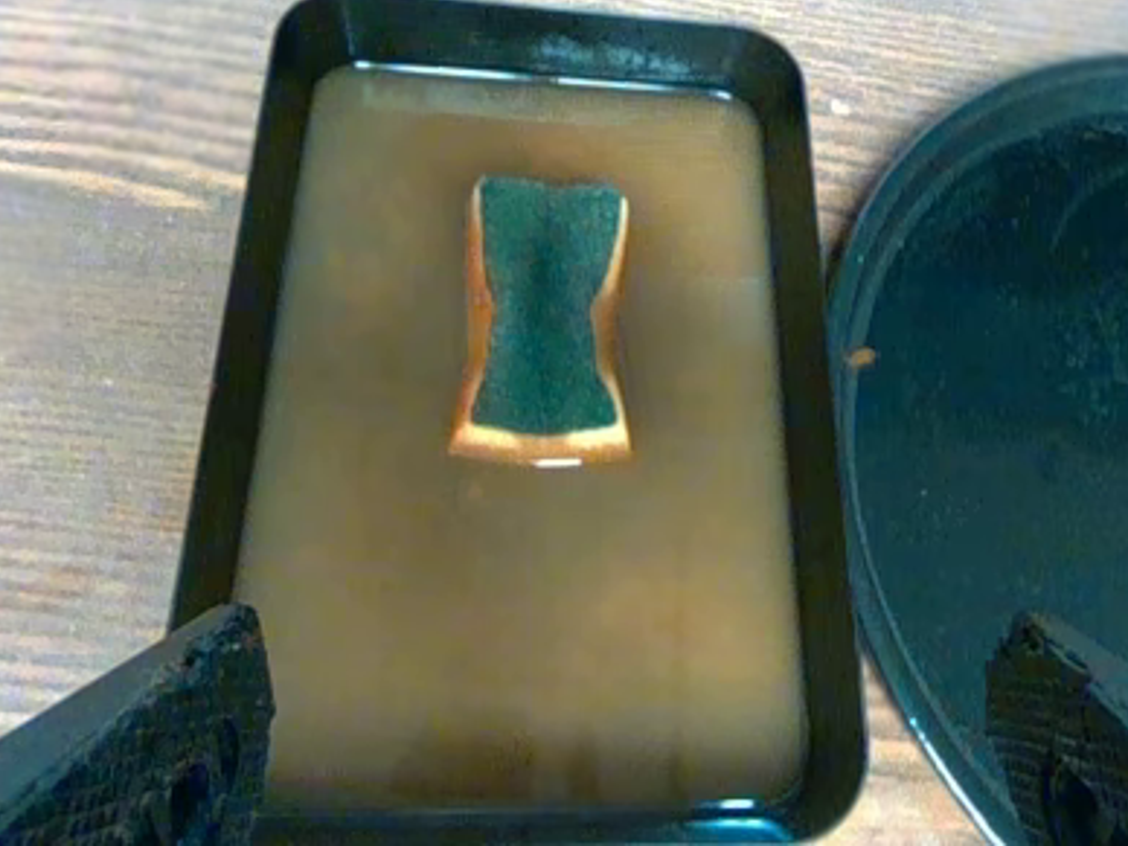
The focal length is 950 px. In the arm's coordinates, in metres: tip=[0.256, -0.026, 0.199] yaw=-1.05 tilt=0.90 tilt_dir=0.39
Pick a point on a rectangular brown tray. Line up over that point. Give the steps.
Rectangular brown tray: at (539, 643)
Where the gripper would land: (516, 727)
Gap right in the picture ≈ 0.006 m
Gap up in the picture ≈ 0.024 m
Picture right, in the arm's axes = (cos(yaw), sin(yaw)) = (cos(-1.05), sin(-1.05)) = (0.498, -0.867)
Picture up, in the arm's axes = (-sin(yaw), cos(yaw)) = (0.867, 0.498)
Move = gap right × picture right + gap up × picture up = 0.006 × (0.498, -0.867) + 0.024 × (0.867, 0.498) = (0.024, 0.007) m
New position = tip + move = (0.256, -0.026) + (0.024, 0.007) = (0.280, -0.019) m
Length of the move = √(0.024² + 0.007²) = 0.025 m
Already lined up (within 0.02 m)? 0.025 ≥ 0.02, so no
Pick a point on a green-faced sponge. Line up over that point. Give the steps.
Green-faced sponge: at (542, 315)
Where the gripper would land: (516, 727)
Gap right in the picture ≈ 0.000 m
Gap up in the picture ≈ 0.120 m
Picture right, in the arm's axes = (cos(yaw), sin(yaw)) = (cos(-1.05), sin(-1.05)) = (0.498, -0.867)
Picture up, in the arm's axes = (-sin(yaw), cos(yaw)) = (0.867, 0.498)
Move = gap right × picture right + gap up × picture up = 0.000 × (0.498, -0.867) + 0.120 × (0.867, 0.498) = (0.104, 0.060) m
New position = tip + move = (0.256, -0.026) + (0.104, 0.060) = (0.360, 0.034) m
Length of the move = √(0.104² + 0.060²) = 0.120 m
Already lined up (within 0.02 m)? 0.120 ≥ 0.02, so no
